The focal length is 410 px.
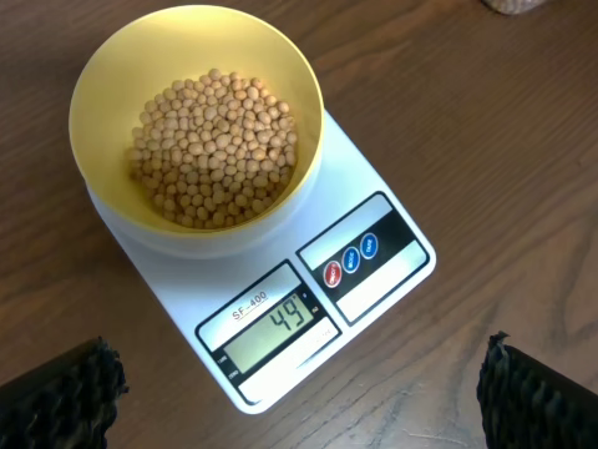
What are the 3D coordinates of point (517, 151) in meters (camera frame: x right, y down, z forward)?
(0.160, -0.053, 0.293)

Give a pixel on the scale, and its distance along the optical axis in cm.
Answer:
[388, 293], 24.7 cm

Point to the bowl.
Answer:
(101, 75)

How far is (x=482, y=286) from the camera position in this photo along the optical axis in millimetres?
268

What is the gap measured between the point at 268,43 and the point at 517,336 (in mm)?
238

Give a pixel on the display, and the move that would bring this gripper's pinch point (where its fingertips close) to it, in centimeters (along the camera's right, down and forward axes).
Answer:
[275,327], offset (-1.4, 2.6, 14.1)

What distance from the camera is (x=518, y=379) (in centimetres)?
8.5

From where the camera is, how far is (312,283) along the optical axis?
0.242 m

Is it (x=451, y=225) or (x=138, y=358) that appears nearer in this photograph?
(x=138, y=358)

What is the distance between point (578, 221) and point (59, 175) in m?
0.359

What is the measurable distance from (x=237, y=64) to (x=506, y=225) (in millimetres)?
208

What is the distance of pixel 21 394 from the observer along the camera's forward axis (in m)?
0.069

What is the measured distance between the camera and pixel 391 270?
0.819ft

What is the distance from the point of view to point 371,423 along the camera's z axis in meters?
0.245

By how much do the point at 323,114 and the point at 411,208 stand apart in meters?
0.113

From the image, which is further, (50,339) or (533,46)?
(533,46)

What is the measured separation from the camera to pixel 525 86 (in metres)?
0.306

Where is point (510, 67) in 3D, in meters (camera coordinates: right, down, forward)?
(0.163, -0.121, 0.308)

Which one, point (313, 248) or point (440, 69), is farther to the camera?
point (440, 69)

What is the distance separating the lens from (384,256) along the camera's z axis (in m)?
0.250
